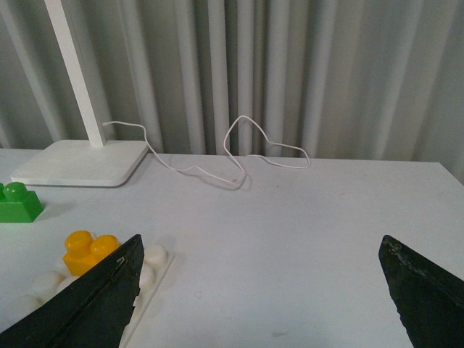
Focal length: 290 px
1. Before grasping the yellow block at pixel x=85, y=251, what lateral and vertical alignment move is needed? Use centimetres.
16 cm to the left, 14 cm down.
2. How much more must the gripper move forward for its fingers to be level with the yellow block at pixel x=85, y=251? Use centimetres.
14 cm.
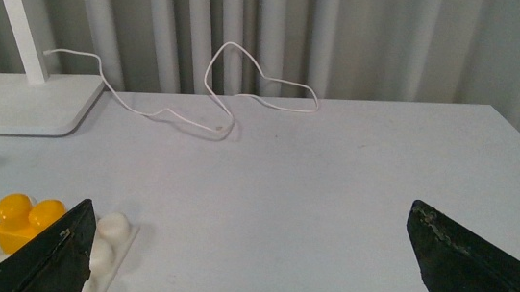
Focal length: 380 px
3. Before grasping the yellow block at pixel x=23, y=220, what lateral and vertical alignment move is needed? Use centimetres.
16 cm to the left, 14 cm down.
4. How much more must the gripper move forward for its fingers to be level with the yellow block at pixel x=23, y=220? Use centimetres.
14 cm.
